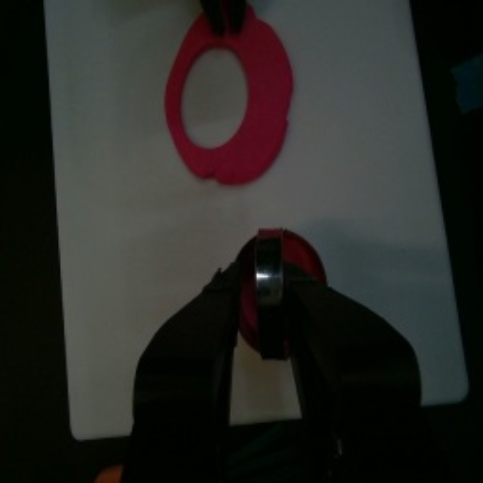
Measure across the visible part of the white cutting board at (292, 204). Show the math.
True span ≈ 27.2 cm
Edge pixels: (59, 220), (438, 195)
Span in pixels = √((438 − 59)² + (220 − 195)²) = 380 px
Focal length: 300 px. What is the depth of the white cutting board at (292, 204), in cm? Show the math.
Depth = focal length × true span ÷ span in pixels = 300 × 27.2 ÷ 380 = 21.5 cm
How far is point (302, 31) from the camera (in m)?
0.21
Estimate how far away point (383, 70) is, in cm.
19.7
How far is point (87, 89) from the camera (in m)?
0.23
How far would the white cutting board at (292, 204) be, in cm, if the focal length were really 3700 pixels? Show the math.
Depth = focal length × true span ÷ span in pixels = 3700 × 27.2 ÷ 380 = 264.8 cm
